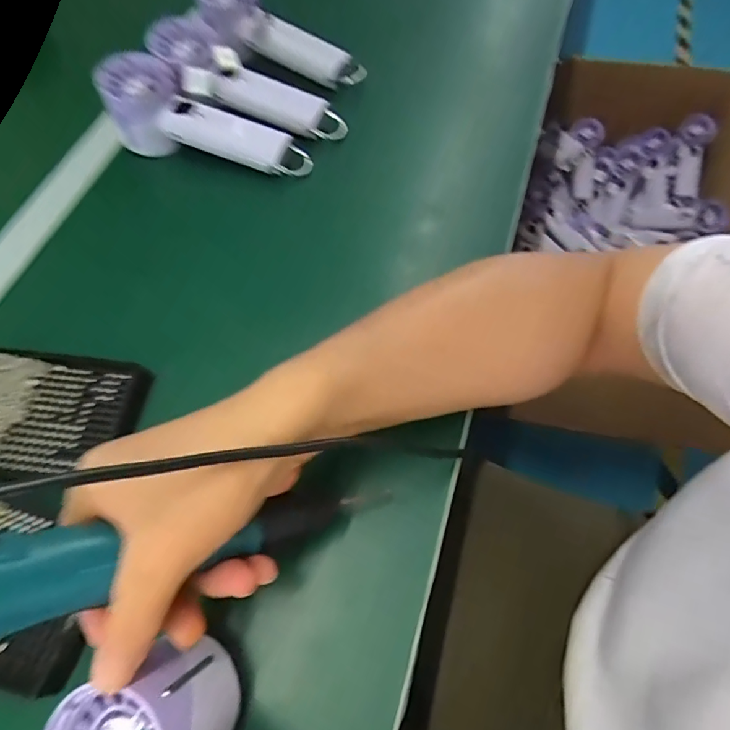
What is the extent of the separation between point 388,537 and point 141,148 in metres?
0.418

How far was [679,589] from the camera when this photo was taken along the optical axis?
280 mm

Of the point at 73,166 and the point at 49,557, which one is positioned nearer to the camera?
the point at 49,557

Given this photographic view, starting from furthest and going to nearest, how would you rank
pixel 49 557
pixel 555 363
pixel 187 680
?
1. pixel 555 363
2. pixel 187 680
3. pixel 49 557

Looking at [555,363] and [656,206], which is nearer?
[555,363]

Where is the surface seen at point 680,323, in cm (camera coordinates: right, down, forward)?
(16.8, -2.2, 24.7)

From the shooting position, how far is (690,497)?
277 mm

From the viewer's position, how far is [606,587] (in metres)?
0.346

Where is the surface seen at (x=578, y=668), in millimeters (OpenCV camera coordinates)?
(158, 224, 343)

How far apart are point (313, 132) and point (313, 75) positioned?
0.301ft

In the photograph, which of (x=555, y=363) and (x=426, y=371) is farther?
(x=555, y=363)

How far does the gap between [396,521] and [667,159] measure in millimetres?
1188

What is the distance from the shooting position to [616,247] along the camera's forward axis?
1097 mm

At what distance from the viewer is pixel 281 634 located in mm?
275

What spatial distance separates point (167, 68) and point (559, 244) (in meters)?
0.897

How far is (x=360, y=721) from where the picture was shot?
0.260 m

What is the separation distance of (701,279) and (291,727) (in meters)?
0.326

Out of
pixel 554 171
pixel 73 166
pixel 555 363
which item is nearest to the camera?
pixel 555 363

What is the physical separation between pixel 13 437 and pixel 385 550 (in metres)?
0.264

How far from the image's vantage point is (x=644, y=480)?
0.969 meters

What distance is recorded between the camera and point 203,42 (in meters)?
0.447

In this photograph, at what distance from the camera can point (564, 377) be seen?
0.309 metres

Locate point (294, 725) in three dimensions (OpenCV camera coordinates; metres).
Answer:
(-0.038, 0.196, 0.252)
